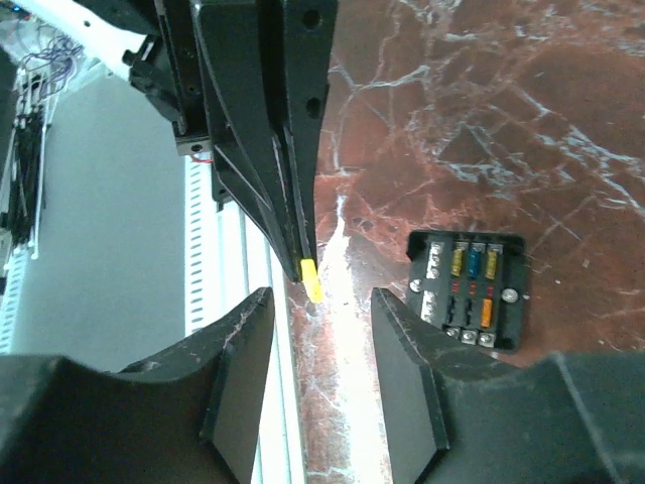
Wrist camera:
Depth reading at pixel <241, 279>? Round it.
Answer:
0.42 m
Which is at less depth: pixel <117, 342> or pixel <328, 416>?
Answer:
Pixel <328, 416>
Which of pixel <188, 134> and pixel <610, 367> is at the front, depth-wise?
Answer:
Pixel <610, 367>
